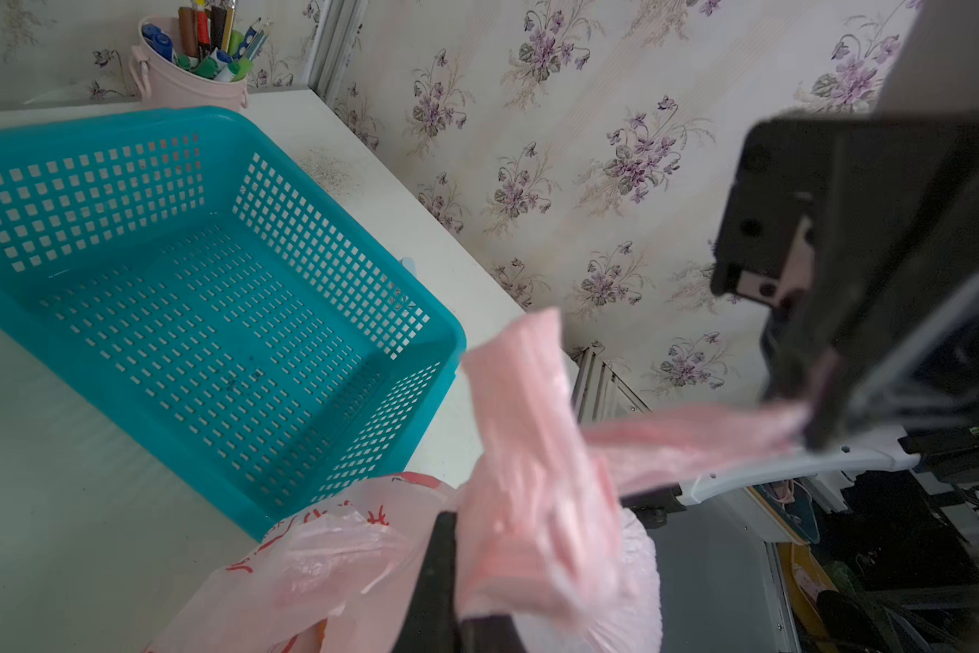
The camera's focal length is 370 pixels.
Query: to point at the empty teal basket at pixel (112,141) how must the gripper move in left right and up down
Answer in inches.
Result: 11.3 to the left; 3.0 up
